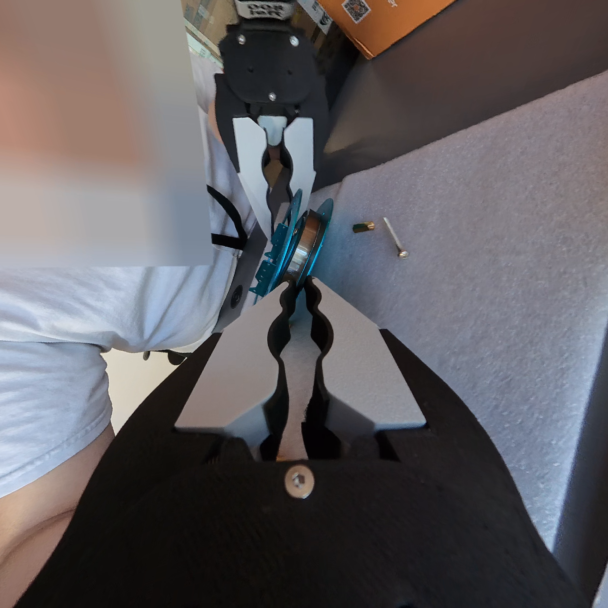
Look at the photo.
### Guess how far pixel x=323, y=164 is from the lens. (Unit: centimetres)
27.9 cm

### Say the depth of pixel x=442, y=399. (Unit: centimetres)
7.1 cm

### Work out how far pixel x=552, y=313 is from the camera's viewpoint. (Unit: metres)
0.091 m

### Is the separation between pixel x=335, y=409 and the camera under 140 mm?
Yes

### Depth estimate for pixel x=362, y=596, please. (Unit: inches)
1.5 in

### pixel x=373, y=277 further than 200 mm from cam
No

